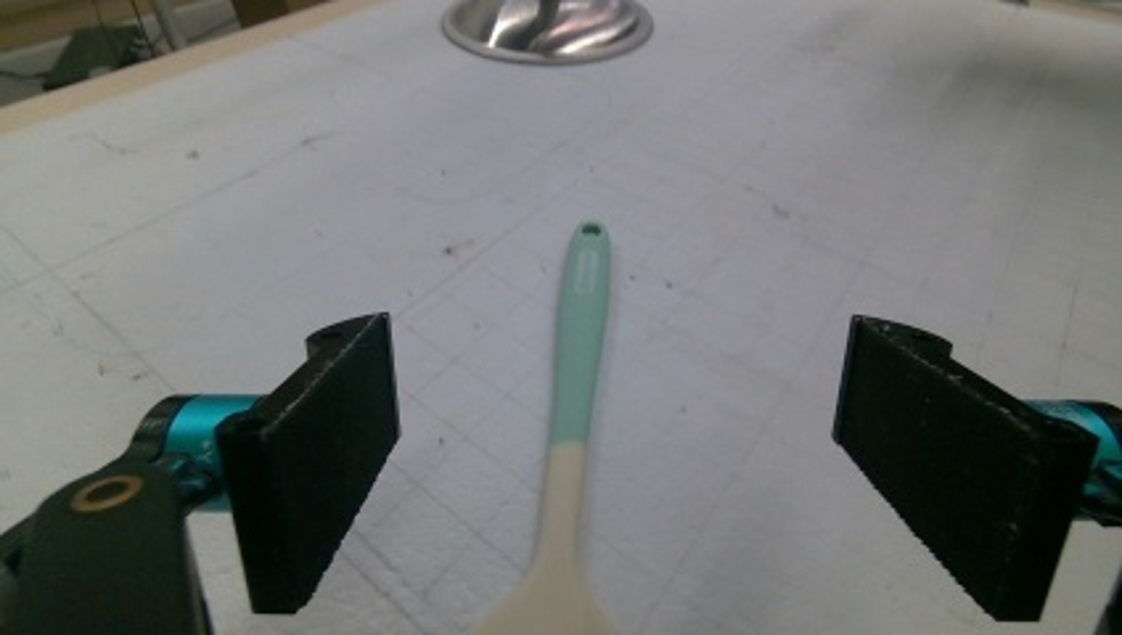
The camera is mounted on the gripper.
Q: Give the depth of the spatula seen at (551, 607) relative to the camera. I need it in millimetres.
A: 142mm
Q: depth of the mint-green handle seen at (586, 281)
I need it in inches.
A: 8.5in
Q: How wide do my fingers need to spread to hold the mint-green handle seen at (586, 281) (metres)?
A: 0.016m
